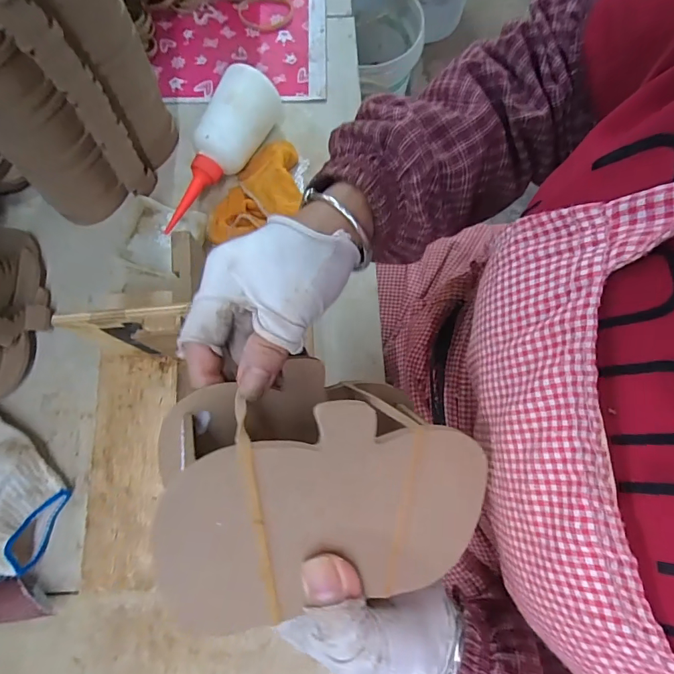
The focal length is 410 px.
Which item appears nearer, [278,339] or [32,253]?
[278,339]

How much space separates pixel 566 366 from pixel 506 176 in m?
0.158

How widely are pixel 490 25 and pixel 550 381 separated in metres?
1.719

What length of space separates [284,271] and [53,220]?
1.130 feet

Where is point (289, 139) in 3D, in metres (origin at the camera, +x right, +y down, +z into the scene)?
(-0.052, -0.216, 0.447)

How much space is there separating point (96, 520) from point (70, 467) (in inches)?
2.19

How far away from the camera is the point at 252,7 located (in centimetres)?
47.7

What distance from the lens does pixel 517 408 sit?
17.7cm

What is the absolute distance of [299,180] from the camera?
438mm

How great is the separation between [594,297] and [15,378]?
455 millimetres

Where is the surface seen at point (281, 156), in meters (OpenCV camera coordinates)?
(-0.054, -0.178, 0.402)

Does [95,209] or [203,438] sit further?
[95,209]

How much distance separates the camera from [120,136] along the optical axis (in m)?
0.360

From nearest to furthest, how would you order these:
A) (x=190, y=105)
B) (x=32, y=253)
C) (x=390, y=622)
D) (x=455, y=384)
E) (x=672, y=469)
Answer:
(x=672, y=469) < (x=390, y=622) < (x=455, y=384) < (x=32, y=253) < (x=190, y=105)

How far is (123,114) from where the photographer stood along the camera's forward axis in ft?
1.190

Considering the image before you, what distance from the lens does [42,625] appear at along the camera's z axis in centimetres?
32.5

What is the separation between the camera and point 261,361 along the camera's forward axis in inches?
8.21

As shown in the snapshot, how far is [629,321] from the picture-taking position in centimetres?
15.0

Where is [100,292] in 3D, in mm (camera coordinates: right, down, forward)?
(-234, -44, 402)

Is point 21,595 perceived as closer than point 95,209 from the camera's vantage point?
Yes

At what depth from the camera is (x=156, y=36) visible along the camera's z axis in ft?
1.532

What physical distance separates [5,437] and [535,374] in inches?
16.33

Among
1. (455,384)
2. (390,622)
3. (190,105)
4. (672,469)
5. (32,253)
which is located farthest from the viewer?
(190,105)
